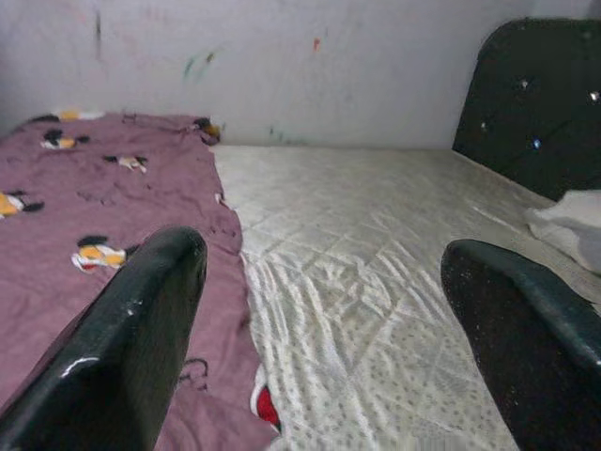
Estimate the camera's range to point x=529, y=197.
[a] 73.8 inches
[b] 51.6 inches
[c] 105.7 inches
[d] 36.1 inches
[b]
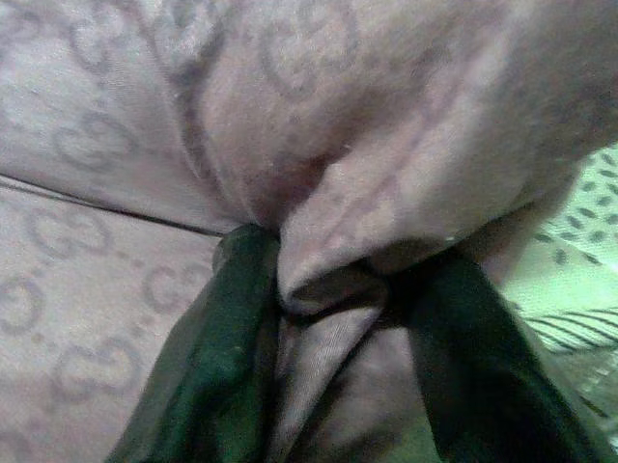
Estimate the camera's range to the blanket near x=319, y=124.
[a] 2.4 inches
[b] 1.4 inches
[a]
